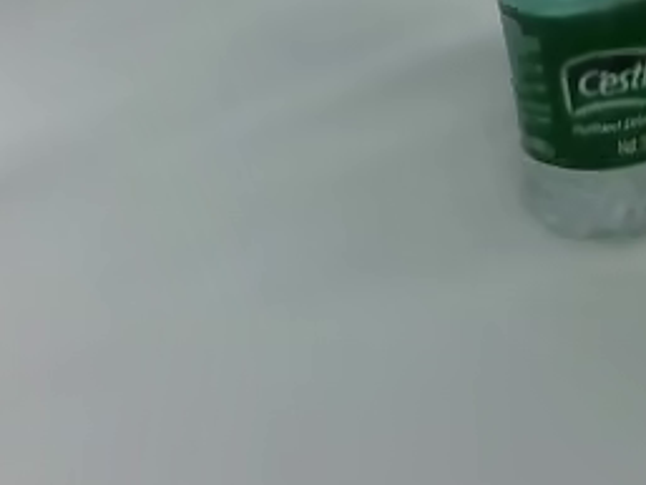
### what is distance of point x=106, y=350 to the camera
Estimated at 51 centimetres.

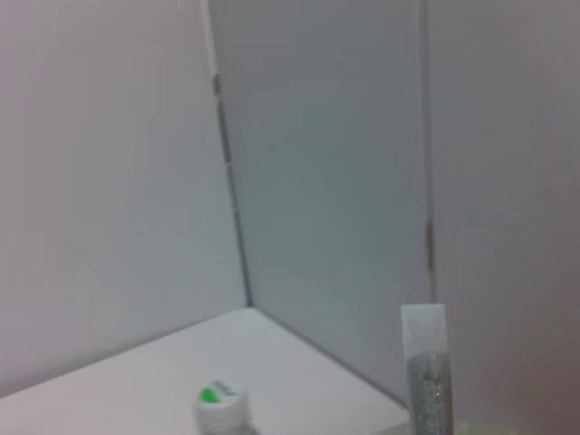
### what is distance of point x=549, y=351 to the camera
Estimated at 41 centimetres.

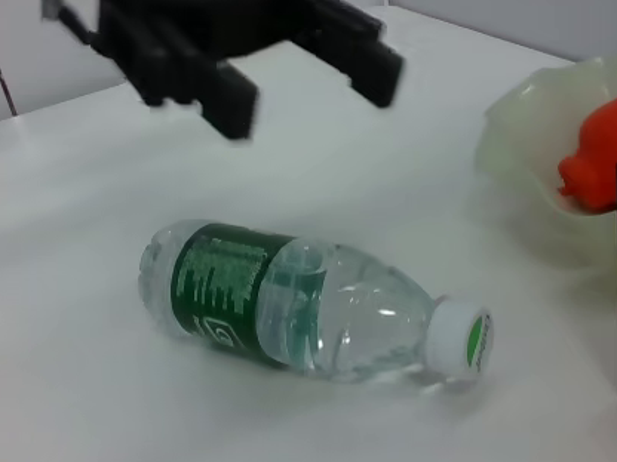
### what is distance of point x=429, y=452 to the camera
Estimated at 37 centimetres.

